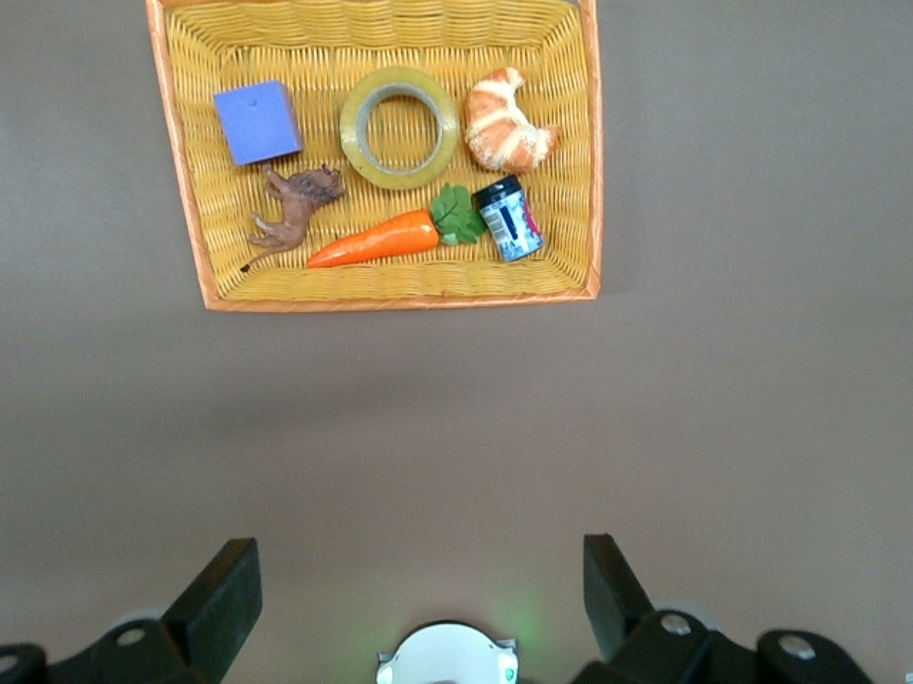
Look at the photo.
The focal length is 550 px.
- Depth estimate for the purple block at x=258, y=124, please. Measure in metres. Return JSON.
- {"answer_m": 0.500}
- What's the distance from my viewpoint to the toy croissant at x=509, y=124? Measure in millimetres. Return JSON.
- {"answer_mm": 526}
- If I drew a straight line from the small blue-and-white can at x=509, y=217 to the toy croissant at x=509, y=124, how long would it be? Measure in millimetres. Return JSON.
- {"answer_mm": 87}
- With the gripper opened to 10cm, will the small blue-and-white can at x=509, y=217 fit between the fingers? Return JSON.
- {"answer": true}
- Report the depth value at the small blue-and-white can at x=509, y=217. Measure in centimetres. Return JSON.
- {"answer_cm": 54.1}
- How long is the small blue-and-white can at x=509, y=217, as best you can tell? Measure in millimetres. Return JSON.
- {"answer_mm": 78}
